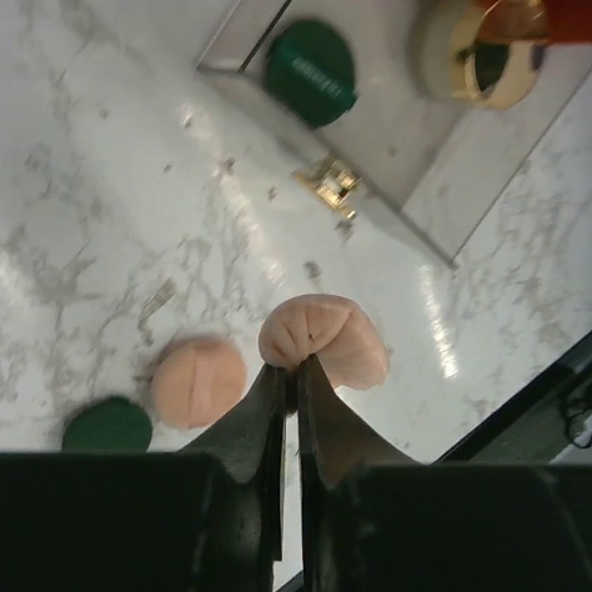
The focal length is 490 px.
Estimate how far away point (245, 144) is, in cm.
25.8
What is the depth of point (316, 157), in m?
0.281
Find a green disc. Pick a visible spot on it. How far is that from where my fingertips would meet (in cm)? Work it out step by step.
Where the fingertips would meet: at (293, 363), depth ≈ 14.9 cm
Green disc: at (114, 425), depth ≈ 27.8 cm
Ahead = object depth - fingertip depth = 27.8 - 14.9 = 12.9 cm
Right of the fingertips ≈ -10.3 cm
Down from the fingertips ≈ 5.2 cm
Distance = √(ahead² + right² + down²) = √(12.9² + (-10.3)² + 5.2²) = 17.3 cm
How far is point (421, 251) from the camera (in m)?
0.349
